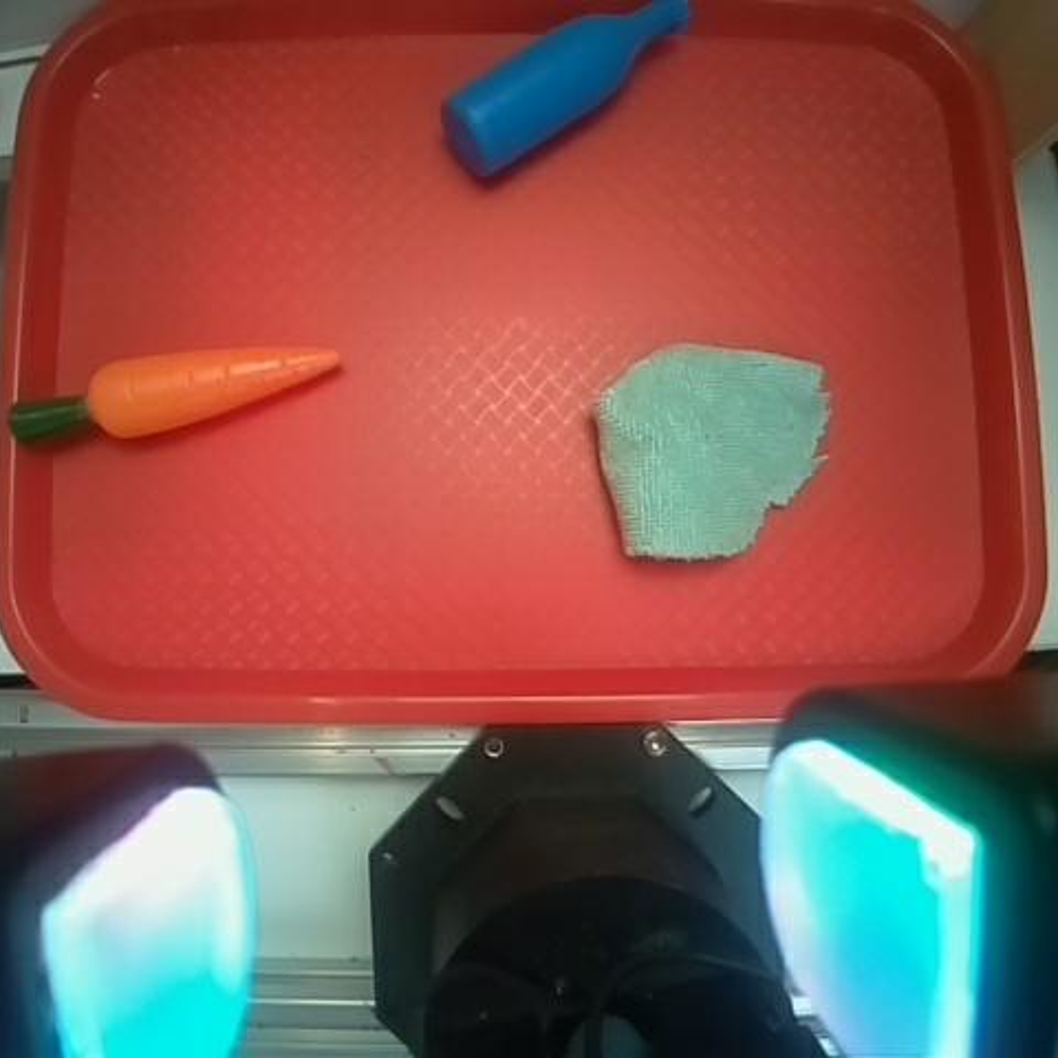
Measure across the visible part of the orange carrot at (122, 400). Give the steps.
True size ≈ 12.8 cm
Edges: (7, 418), (338, 367)
Apparent size = √((338 - 7)² + (418 - 367)²) = 335 px
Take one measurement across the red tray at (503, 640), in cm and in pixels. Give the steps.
True size ≈ 41.6 cm
Edges: (1, 361), (1030, 361)
Apparent size = 1030 - 1 = 1029 px
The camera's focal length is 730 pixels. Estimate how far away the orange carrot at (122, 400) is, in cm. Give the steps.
Depth = focal length × true size / apparent size = 730 × 12.8 / 335 = 27.9 cm
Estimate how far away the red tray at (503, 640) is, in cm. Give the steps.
Depth = focal length × true size / apparent size = 730 × 41.6 / 1029 = 29.5 cm
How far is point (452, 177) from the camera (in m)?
0.297
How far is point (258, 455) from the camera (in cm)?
28.9
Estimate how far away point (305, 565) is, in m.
0.287
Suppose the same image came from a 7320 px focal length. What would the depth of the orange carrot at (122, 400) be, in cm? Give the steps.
Depth = focal length × true size / apparent size = 7320 × 12.8 / 335 = 279.7 cm
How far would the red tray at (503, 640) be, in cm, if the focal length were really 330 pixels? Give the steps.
Depth = focal length × true size / apparent size = 330 × 41.6 / 1029 = 13.3 cm
